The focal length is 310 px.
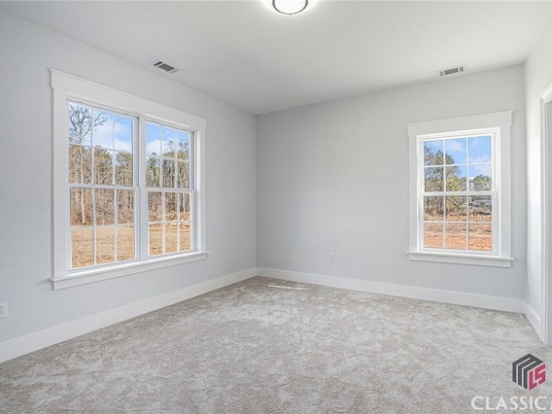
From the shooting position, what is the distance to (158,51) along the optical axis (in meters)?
3.24

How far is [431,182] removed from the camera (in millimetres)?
4108

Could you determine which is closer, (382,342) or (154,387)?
(154,387)

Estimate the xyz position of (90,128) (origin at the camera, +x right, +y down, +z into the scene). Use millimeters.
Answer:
(-1898, -804, 3244)

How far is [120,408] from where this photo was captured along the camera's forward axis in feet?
6.26

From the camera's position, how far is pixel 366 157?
14.6ft

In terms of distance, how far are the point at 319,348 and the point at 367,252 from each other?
2.09 m

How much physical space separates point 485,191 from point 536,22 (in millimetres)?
1796

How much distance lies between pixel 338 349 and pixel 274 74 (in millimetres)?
3079

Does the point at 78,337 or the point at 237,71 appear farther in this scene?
the point at 237,71

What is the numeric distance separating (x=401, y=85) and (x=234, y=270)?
11.8ft

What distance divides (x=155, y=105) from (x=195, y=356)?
111 inches

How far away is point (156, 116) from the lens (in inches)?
149

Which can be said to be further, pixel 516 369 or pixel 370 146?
pixel 370 146

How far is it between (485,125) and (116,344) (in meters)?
4.53

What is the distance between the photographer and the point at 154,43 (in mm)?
3072

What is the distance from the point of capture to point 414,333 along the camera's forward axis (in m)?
2.94

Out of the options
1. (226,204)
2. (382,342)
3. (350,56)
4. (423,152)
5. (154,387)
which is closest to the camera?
(154,387)

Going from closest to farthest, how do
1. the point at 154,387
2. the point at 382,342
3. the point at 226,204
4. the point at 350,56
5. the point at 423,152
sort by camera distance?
1. the point at 154,387
2. the point at 382,342
3. the point at 350,56
4. the point at 423,152
5. the point at 226,204

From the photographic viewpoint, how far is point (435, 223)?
160 inches

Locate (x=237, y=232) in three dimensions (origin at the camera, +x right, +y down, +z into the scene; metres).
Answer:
(-0.62, 0.42, 5.10)

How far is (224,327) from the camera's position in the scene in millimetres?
3173

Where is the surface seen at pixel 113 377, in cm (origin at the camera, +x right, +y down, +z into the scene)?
(-116, 121, 225)
